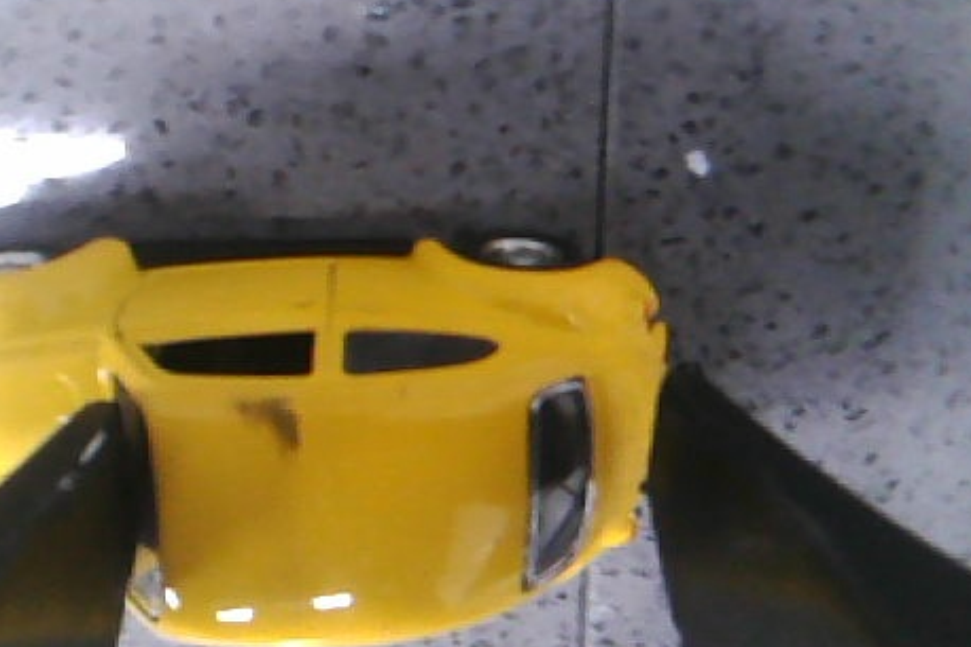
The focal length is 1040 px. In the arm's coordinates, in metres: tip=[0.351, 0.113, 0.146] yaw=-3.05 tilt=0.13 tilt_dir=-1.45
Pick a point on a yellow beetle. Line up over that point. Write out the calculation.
Yellow beetle: at (397, 440)
Where the gripper would land: (410, 468)
Offset right in the image ≈ 0.000 m
Offset up in the image ≈ 0.006 m
Image right, in the arm's axes = (cos(yaw), sin(yaw)) = (cos(-3.05), sin(-3.05)) = (-0.996, -0.091)
Image up, in the arm's axes = (-sin(yaw), cos(yaw)) = (0.091, -0.996)
Move = offset right * image right + offset up * image up = 0.000 * (-0.996, -0.091) + 0.006 * (0.091, -0.996) = (0.001, -0.006) m
New position = tip + move = (0.351, 0.113) + (0.001, -0.006) = (0.352, 0.107) m
Length of the move = sqrt(0.001^2 + (-0.006)^2) = 0.006 m
Lined up to begin with (within 0.02 m)? 0.006 < 0.02, so yes
